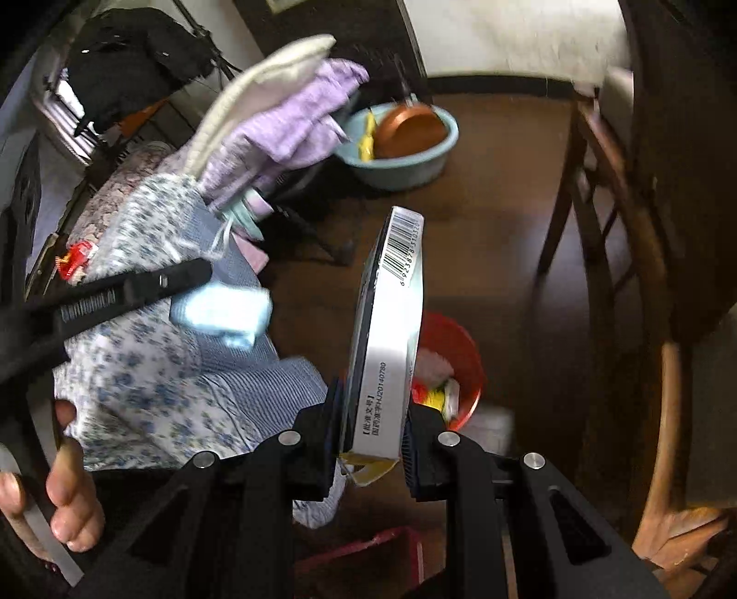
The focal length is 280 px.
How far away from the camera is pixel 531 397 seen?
482 millimetres

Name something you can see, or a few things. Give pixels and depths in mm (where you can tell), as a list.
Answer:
- floral bedspread (138, 369): 210 mm
- red trash bin (461, 350): 436 mm
- flat white carton (392, 332): 96 mm
- red snack wrapper (74, 261)
- light blue face mask (221, 314): 147 mm

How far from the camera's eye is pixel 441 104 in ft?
3.274

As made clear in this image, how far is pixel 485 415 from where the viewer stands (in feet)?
1.642

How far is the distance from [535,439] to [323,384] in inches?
16.60

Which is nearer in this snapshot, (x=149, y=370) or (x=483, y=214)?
(x=149, y=370)

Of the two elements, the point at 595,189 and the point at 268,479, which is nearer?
the point at 268,479

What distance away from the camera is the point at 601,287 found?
0.819 feet

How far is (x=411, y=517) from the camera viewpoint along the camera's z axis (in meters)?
0.455

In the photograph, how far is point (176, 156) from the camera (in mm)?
1067

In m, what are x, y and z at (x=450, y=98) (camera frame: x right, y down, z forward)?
(0.376, -1.009, 1.008)

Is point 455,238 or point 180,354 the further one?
point 455,238

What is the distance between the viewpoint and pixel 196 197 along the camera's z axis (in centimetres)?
50.3

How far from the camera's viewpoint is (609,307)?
0.762 ft

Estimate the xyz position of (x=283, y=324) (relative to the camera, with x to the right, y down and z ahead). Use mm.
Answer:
(-235, 27, 751)

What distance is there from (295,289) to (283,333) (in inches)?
5.24

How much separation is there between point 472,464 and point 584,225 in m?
0.394

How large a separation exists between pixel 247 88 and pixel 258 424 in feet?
1.801
